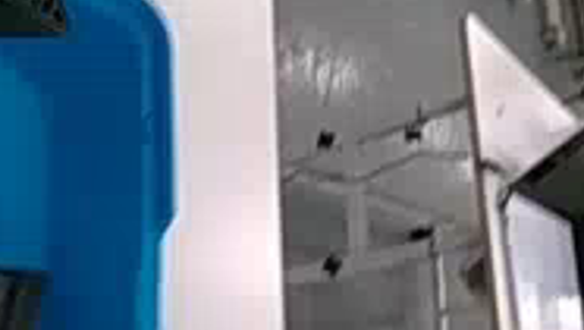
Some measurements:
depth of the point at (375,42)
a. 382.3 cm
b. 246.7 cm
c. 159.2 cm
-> b. 246.7 cm
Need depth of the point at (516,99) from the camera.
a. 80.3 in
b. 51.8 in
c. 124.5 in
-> b. 51.8 in
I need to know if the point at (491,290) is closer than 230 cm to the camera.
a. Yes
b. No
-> a. Yes
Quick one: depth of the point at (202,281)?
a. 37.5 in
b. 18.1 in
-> b. 18.1 in
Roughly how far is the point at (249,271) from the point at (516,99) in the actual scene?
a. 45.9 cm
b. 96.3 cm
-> b. 96.3 cm
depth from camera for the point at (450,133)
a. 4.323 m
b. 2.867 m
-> b. 2.867 m
